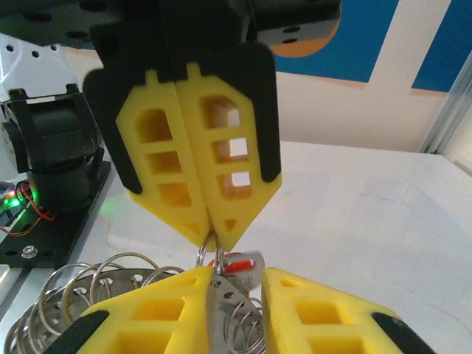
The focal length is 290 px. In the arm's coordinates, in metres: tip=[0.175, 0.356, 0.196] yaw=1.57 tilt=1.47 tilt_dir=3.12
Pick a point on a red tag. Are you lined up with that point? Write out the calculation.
Red tag: at (237, 261)
Spot straight below the gripper: below the picture
Offset right in the picture ≈ 0.001 m
Offset up in the picture ≈ 0.015 m
Picture right, in the arm's axes = (cos(yaw), sin(yaw)) = (cos(1.57), sin(1.57)) = (0.001, 1.000)
Picture up, in the arm's axes = (-sin(yaw), cos(yaw)) = (-1.000, 0.001)
Move = offset right * picture right + offset up * picture up = 0.001 * (0.001, 1.000) + 0.015 * (-1.000, 0.001) = (-0.015, 0.001) m
Goal = tip + move = (0.175, 0.356) + (-0.015, 0.001) = (0.160, 0.357) m
Length of the move = sqrt((-0.015)^2 + 0.001^2) = 0.015 m
Lined up (within 0.02 m)? 0.015 < 0.02, so yes
